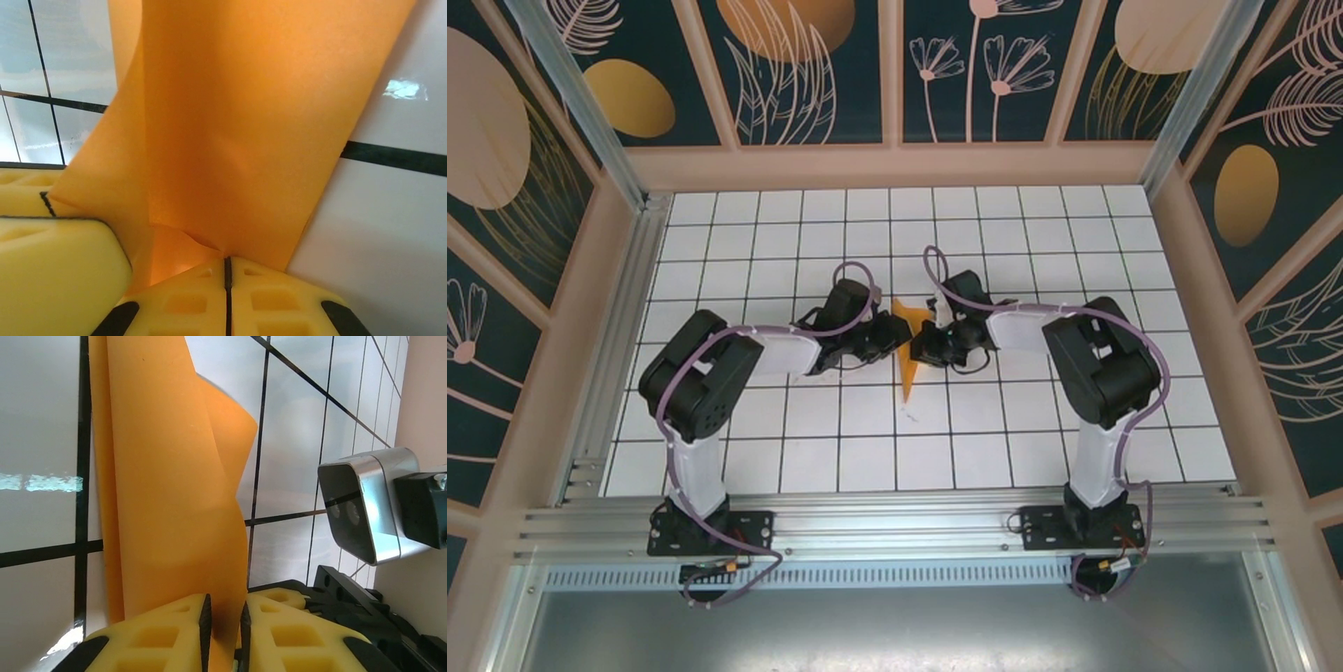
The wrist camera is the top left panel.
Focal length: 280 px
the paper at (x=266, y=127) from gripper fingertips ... 5.3 centimeters
